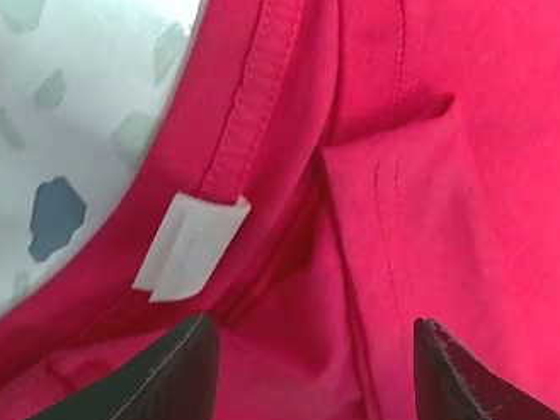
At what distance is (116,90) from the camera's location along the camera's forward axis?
162 millimetres

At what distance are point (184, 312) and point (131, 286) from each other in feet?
0.049

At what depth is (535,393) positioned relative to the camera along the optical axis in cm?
24.8

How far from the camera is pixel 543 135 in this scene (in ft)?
0.693

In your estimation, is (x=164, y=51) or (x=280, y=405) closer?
(x=164, y=51)

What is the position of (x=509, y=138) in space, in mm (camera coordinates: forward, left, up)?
(206, -74, 23)

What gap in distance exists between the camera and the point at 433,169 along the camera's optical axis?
7.35 inches

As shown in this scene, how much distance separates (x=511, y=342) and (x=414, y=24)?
117 millimetres

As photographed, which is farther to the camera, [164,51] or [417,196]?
[417,196]

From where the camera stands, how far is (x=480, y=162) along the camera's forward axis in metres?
0.205

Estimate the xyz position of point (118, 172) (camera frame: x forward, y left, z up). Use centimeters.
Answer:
(16.9, 3.9, 0.9)

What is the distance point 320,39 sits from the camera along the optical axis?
0.169 metres

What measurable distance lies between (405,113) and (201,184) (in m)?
0.061

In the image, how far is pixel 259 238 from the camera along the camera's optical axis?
179 mm

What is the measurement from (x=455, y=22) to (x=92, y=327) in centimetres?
12.8

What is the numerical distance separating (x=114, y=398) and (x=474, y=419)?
0.051 meters

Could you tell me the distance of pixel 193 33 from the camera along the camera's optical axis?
0.538 ft

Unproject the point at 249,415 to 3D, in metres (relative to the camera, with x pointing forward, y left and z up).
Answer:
(0.194, 0.009, -0.060)

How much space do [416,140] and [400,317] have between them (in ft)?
0.186

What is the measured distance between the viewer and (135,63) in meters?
0.162
